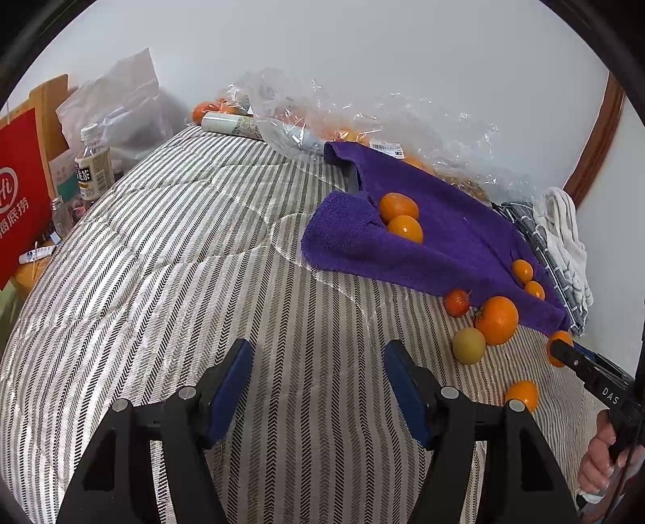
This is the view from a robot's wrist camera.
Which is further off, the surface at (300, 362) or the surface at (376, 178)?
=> The surface at (376, 178)
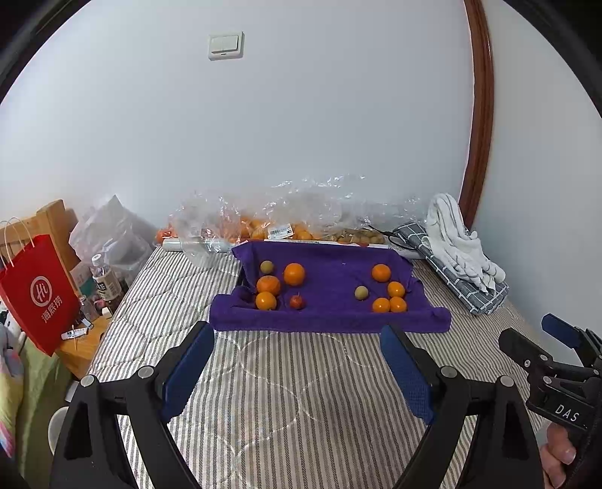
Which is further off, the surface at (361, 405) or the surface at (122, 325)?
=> The surface at (122, 325)
